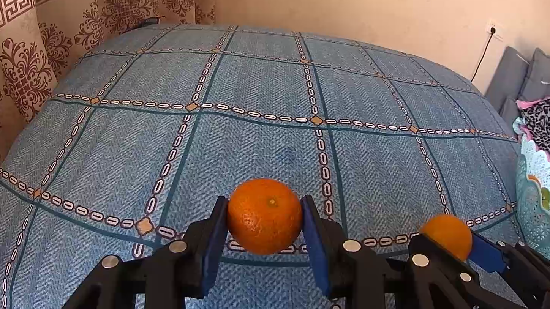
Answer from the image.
**How wide do my fingers need to spread to hold the dimpled round mandarin @ [264, 216], in centimetres? Use a full sentence.**
The physical width of the dimpled round mandarin @ [264, 216] comes out to 4 cm.

**So how far is the blue patterned bedspread @ [267, 139] from the dimpled round mandarin @ [264, 216], in centimetres? Use a full sentence.**
The Euclidean distance from the blue patterned bedspread @ [267, 139] to the dimpled round mandarin @ [264, 216] measures 11 cm.

**Which sits in front relative to the camera, the dimpled round mandarin @ [264, 216] or the blue patterned bedspread @ [267, 139]? Use a full sentence.**
Looking at the dimpled round mandarin @ [264, 216] and the blue patterned bedspread @ [267, 139], what sits nearer the lens is the dimpled round mandarin.

